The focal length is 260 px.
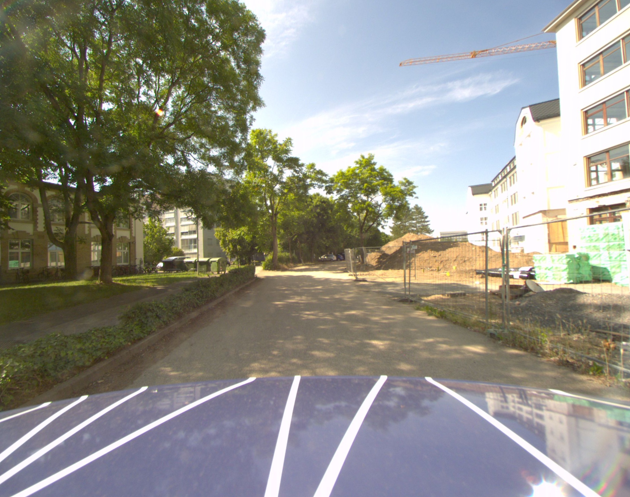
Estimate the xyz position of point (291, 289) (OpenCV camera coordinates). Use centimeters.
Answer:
(-123, 207, 1293)

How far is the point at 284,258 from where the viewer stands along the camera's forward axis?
102ft

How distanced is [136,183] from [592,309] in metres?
10.8

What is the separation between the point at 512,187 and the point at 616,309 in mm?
61068

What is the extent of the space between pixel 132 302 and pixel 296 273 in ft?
50.0

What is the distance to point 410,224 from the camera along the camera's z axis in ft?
266

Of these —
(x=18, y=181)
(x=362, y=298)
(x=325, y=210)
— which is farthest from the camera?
(x=325, y=210)

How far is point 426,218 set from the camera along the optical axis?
79796 millimetres

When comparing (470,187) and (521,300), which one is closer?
(521,300)

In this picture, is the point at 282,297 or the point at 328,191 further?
the point at 328,191

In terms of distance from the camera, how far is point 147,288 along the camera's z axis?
11.7 metres

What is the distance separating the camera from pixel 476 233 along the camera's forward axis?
7439 centimetres

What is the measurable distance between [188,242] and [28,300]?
4745cm

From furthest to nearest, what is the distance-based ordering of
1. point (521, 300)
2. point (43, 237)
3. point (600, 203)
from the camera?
point (600, 203), point (43, 237), point (521, 300)

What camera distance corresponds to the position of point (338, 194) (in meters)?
28.6

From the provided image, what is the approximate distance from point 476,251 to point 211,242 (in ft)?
158

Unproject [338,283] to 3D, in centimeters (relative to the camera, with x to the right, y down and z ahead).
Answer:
(131, 205, 1496)

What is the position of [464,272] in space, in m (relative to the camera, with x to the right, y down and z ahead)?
(9.75, 1.55, 17.46)

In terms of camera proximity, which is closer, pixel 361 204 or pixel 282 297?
pixel 282 297

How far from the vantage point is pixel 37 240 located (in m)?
18.1

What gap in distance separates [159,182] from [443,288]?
12.5 m

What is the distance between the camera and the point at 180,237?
53560mm

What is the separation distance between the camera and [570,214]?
23.1m
